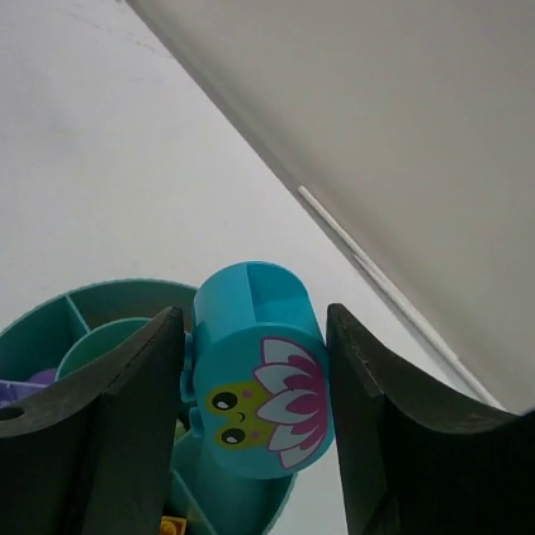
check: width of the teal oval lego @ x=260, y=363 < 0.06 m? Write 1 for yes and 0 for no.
1
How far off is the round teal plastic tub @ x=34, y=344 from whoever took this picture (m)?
0.249 m
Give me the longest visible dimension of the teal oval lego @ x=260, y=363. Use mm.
65 mm
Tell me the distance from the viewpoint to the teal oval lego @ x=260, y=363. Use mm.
132 mm
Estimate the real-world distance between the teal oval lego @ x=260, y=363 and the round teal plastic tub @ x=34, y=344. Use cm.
16.6 cm
